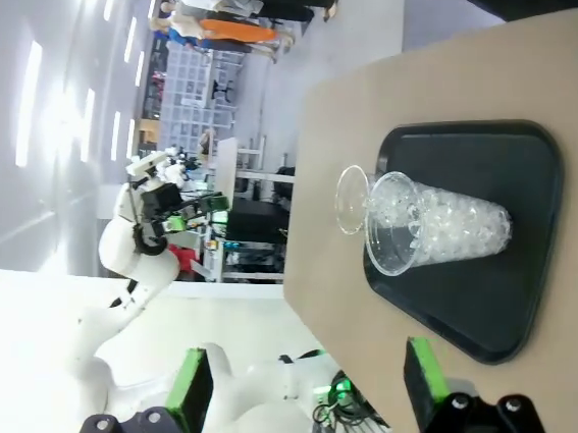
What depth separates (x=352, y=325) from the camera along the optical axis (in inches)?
30.78

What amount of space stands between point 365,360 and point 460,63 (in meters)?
0.567

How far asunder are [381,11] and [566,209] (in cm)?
234.3

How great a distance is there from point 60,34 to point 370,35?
2816mm

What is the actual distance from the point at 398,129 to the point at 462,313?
0.311 metres

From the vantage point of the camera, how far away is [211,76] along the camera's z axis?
5.581 metres

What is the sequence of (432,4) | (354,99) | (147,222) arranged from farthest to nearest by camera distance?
(432,4) > (354,99) > (147,222)

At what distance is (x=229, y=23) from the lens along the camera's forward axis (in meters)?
3.286

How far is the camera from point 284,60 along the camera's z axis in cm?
403.1

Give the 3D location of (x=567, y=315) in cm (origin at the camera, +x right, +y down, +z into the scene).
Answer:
(27.0, 9.0, 27.8)

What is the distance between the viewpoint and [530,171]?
0.342 m

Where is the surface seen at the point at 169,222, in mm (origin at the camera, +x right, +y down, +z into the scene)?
(-217, 10, 653)

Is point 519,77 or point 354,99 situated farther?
point 354,99

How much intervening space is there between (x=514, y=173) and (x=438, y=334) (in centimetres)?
23.2

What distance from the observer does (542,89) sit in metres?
0.317

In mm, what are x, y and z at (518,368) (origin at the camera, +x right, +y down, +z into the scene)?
(253, 161, 328)

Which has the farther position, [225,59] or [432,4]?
[225,59]

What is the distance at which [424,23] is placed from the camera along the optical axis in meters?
1.817

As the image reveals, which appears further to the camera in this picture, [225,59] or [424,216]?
[225,59]

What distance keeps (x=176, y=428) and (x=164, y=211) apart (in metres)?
0.580

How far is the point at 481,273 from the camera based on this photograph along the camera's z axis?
41.2 centimetres

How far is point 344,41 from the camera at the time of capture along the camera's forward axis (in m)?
2.743

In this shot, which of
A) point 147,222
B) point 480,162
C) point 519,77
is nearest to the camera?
point 519,77
